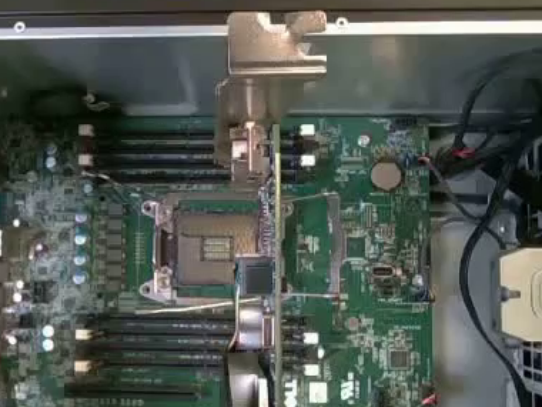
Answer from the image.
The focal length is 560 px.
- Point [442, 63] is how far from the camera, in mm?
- Looks like 284 millimeters.
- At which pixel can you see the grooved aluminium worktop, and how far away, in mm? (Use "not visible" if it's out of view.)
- not visible
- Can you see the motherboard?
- Yep.
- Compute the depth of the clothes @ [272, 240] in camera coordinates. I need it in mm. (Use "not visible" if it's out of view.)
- not visible
